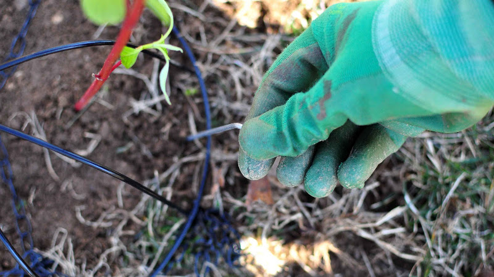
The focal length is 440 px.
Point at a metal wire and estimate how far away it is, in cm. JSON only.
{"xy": [215, 131], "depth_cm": 30.1}
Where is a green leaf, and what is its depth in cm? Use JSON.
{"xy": [163, 80], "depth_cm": 21.9}
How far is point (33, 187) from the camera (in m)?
0.36
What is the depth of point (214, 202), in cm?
36.6
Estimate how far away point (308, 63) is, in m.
0.27
